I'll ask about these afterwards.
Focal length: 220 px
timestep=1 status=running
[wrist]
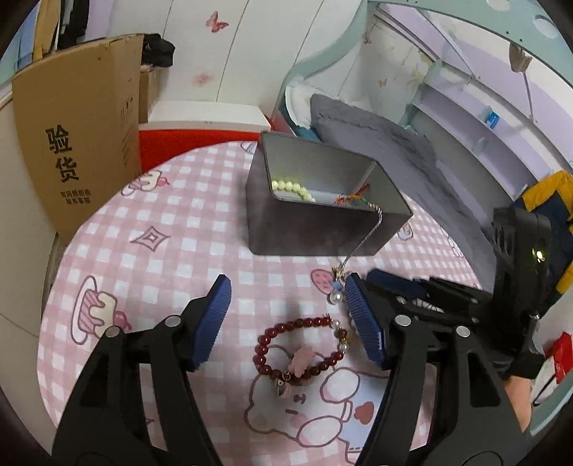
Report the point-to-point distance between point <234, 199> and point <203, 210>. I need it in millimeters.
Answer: ~35 mm.
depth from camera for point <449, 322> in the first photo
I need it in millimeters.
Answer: ~101 mm.
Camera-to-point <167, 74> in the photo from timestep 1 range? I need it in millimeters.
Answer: ~883 mm.
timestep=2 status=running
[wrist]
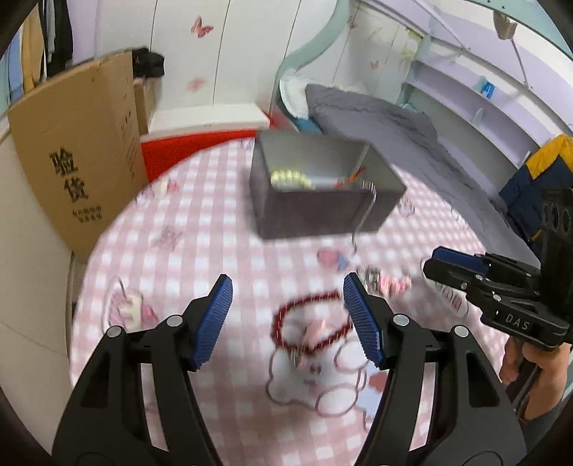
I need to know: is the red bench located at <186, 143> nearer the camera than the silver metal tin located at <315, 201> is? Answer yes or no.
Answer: No.
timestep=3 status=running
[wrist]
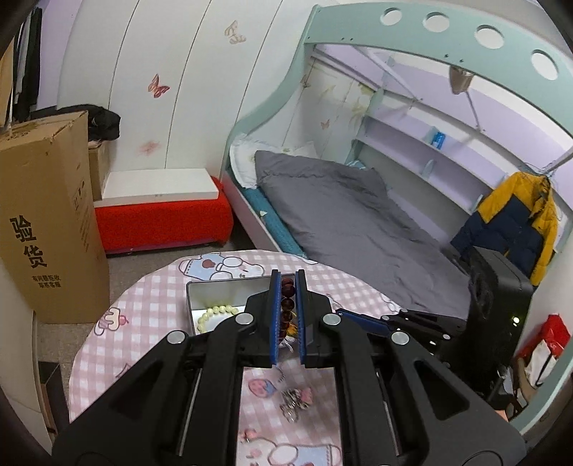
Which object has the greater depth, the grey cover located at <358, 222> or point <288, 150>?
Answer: Point <288, 150>.
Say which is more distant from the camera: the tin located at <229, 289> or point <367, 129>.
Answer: Point <367, 129>.
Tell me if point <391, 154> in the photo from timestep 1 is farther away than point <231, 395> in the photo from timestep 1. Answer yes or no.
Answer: Yes.
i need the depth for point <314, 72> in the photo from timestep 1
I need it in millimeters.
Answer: ~1155 mm.
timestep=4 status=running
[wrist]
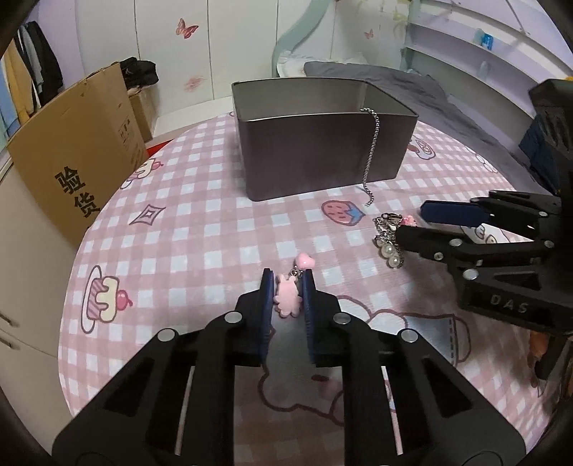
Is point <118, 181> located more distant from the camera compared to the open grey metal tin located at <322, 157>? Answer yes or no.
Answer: Yes.
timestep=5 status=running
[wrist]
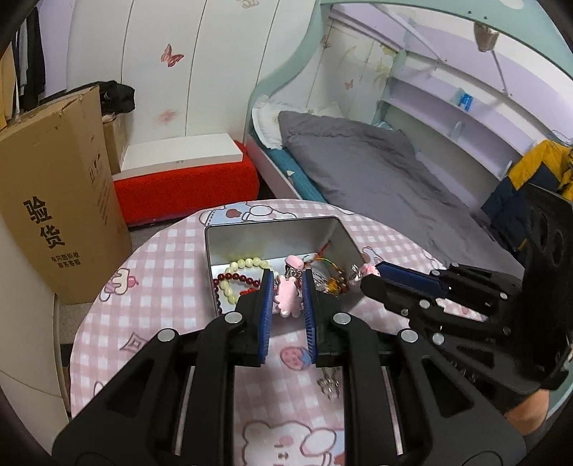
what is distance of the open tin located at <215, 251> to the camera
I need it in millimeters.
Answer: ~215 mm.
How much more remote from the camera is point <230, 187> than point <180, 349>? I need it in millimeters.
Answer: ~1063 mm.
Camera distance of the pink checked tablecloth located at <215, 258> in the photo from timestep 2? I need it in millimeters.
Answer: ~181 mm.
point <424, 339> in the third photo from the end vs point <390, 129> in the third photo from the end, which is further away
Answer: Point <390, 129> in the third photo from the end.
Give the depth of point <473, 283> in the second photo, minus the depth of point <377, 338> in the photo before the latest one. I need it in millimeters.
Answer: 48 mm.
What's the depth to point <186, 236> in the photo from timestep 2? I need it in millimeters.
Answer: ~188 mm.
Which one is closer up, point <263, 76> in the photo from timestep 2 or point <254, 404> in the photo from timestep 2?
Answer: Point <254, 404> in the photo from timestep 2.
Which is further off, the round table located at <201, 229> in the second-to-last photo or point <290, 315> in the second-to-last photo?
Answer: The round table located at <201, 229> in the second-to-last photo.
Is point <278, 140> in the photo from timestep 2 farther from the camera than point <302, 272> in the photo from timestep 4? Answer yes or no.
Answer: Yes.
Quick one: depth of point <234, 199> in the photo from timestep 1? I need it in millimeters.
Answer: ~217 mm.
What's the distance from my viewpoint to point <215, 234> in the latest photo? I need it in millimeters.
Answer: ~198 mm.
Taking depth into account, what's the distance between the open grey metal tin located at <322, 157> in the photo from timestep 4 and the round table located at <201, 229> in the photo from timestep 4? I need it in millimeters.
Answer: ~99 mm.
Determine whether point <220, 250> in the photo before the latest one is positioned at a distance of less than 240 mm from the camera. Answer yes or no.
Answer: Yes.
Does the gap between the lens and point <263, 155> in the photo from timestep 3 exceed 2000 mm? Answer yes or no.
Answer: No.
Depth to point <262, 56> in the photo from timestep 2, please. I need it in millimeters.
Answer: ~1025 mm.
